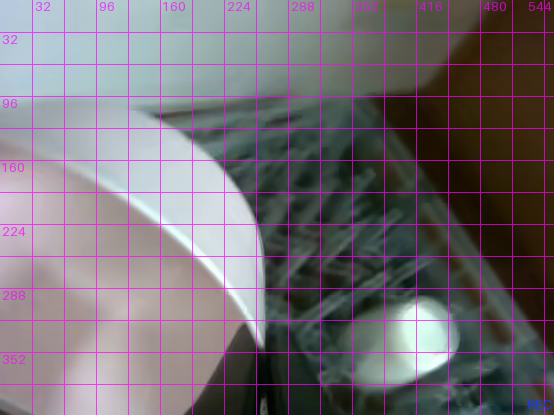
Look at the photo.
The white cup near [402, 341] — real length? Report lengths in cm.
About 12 cm.
